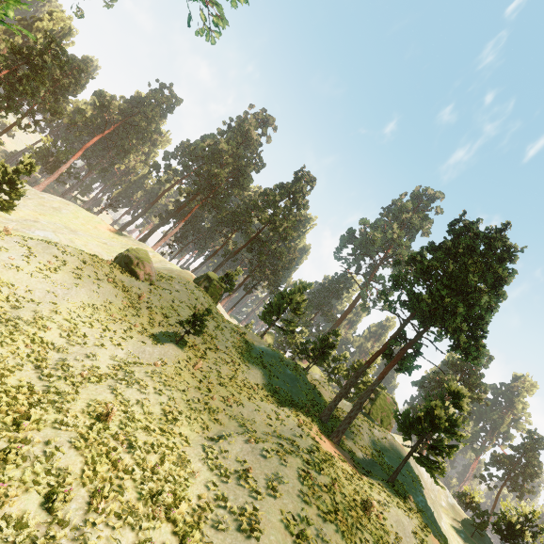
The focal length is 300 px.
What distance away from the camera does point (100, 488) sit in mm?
10078

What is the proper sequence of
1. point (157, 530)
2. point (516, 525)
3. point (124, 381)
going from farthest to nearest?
1. point (516, 525)
2. point (124, 381)
3. point (157, 530)

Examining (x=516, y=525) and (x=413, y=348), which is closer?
(x=413, y=348)

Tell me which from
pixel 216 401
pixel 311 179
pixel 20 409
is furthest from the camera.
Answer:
pixel 311 179

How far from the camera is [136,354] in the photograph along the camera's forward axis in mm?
19641

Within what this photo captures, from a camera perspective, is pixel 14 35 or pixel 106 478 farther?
pixel 14 35

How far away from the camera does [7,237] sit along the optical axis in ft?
74.2

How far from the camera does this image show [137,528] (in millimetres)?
9327

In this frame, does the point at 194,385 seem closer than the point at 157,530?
No

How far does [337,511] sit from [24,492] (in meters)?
12.2

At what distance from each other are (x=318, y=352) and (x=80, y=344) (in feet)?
75.3

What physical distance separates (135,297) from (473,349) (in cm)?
2802

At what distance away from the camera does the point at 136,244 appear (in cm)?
5598

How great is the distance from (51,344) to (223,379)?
10.7 meters

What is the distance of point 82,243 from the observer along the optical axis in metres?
42.4

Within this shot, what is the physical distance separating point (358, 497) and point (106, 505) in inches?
516

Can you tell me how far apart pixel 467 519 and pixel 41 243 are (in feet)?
185

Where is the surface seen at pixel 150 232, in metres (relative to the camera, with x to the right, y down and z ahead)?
(-24.98, -8.30, 62.62)

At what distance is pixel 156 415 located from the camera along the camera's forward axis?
15366 mm

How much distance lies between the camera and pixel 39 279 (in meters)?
20.7

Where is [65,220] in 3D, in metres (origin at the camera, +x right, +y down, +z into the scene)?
(-33.48, -8.38, 49.73)

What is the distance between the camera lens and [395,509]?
17742 mm

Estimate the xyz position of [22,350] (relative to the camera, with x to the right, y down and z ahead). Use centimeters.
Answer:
(-1265, 398, 1562)
